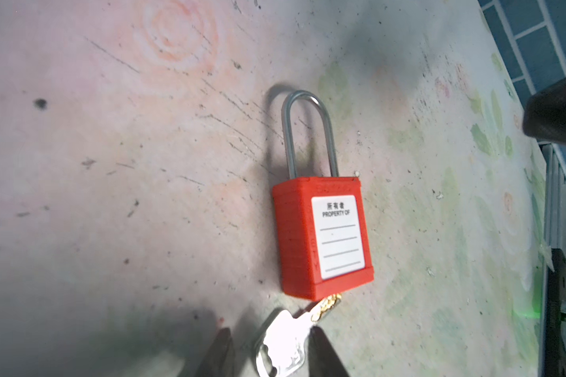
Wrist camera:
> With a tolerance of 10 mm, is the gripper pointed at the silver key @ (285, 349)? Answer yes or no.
no
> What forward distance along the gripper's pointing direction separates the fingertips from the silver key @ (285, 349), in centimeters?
Roughly 0.9 cm ahead of the tips.
